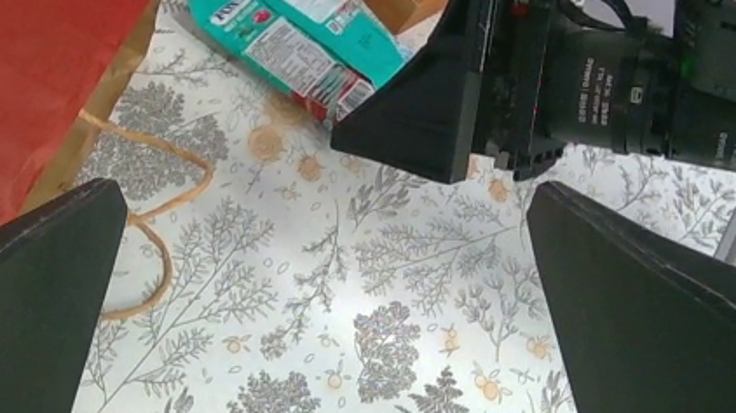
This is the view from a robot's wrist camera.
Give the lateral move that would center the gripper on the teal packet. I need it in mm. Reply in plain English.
52 mm to the left, approximately.
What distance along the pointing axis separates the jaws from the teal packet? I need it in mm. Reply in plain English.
340 mm ahead.
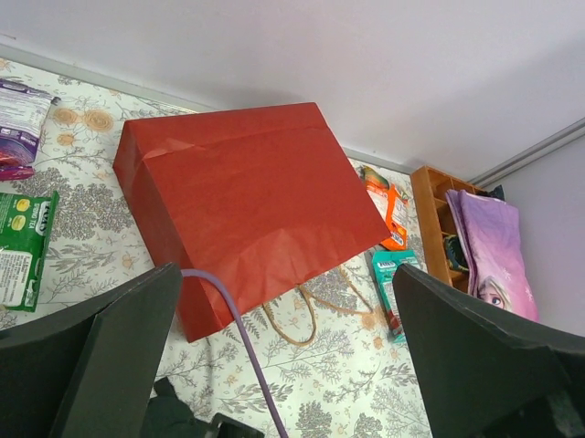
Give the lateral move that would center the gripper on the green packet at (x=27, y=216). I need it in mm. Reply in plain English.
300 mm to the left, approximately.
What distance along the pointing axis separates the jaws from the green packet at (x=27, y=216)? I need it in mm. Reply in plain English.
182 mm ahead.
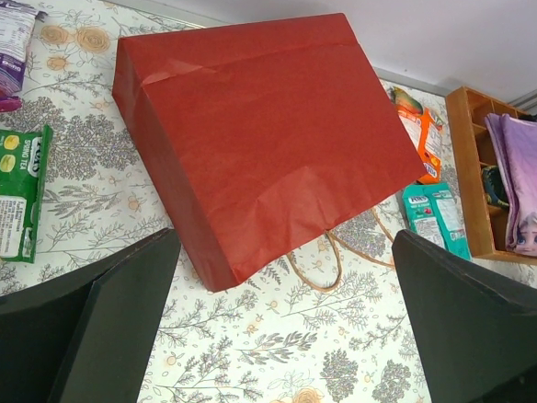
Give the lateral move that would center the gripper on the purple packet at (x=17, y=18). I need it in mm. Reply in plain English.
300 mm to the left, approximately.
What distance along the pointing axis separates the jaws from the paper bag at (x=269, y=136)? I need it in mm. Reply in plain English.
203 mm ahead.
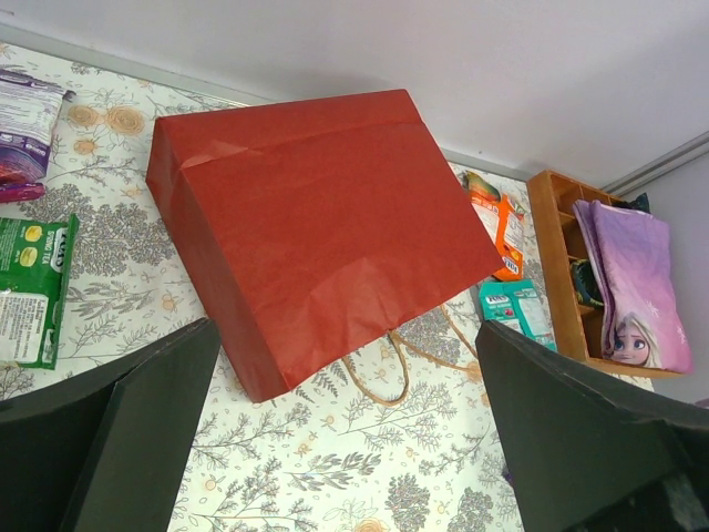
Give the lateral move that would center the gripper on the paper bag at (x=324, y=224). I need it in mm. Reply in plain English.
27 mm to the left, approximately.
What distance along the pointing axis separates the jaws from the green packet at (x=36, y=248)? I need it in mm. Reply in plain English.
175 mm ahead.
